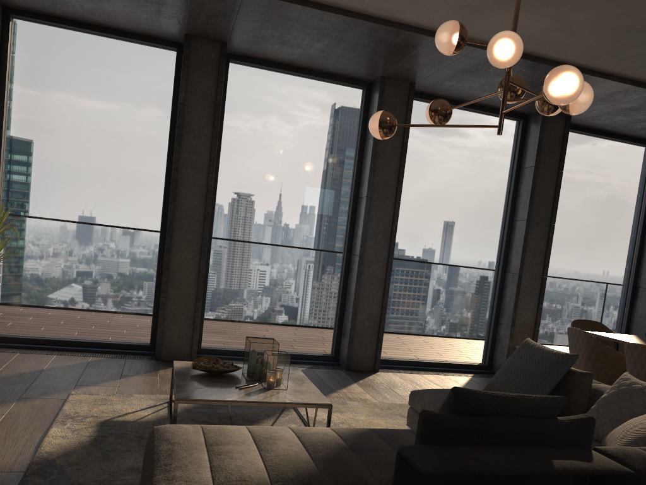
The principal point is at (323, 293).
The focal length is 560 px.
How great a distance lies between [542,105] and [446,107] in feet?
2.13

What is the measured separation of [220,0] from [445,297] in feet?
12.5

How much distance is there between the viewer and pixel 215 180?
550 cm

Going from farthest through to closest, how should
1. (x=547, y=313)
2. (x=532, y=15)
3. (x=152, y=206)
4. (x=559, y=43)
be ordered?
(x=547, y=313)
(x=152, y=206)
(x=559, y=43)
(x=532, y=15)

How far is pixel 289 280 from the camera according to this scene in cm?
586

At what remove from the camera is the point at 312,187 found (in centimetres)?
581

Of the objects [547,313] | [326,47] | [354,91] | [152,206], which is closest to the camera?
[326,47]

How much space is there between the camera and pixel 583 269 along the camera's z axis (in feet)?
22.4

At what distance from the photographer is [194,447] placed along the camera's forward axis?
2.32 meters

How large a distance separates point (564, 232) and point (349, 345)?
10.0ft

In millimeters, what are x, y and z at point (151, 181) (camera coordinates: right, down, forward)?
(-1658, -1080, 5374)

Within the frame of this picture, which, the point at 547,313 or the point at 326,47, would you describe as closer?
the point at 326,47

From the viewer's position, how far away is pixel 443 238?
6279 millimetres

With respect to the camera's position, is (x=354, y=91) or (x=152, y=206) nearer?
(x=152, y=206)

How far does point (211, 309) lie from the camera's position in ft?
18.6

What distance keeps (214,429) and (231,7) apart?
3358 millimetres

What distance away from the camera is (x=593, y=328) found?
559cm

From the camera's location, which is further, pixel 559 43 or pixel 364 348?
pixel 364 348

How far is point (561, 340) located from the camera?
6873 millimetres

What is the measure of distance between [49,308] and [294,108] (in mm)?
3078

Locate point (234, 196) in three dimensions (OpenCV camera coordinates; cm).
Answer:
(-89, -98, 560)

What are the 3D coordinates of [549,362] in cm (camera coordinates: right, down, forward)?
(144, 43, 353)

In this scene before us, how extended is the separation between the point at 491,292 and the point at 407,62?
9.21 ft
